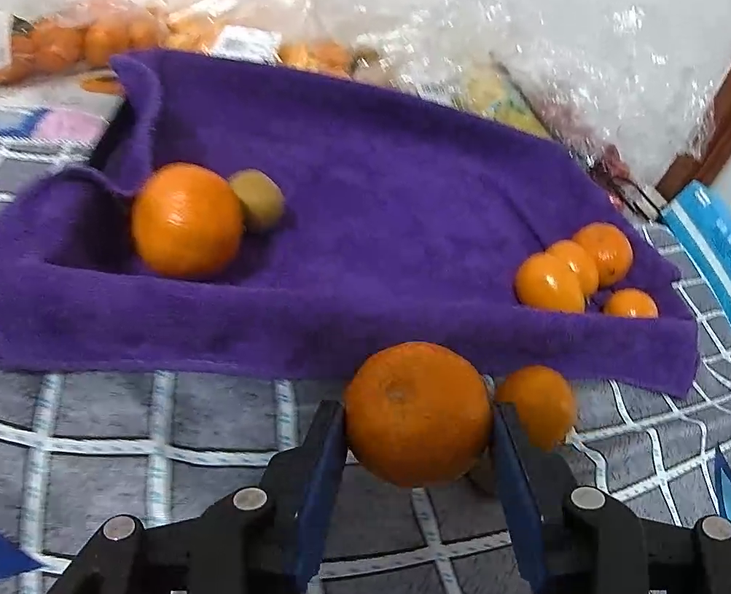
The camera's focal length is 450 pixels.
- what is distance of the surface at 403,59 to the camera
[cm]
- Approximately 33.2 cm.
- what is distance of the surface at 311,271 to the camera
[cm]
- Approximately 19.4 cm.
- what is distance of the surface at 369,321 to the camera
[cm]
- Approximately 14.6 cm.
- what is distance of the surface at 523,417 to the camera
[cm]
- Approximately 15.0 cm.
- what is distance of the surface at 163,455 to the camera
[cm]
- Approximately 12.0 cm.
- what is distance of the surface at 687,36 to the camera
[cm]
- Approximately 41.0 cm.
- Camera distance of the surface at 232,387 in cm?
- 14.5 cm from the camera.
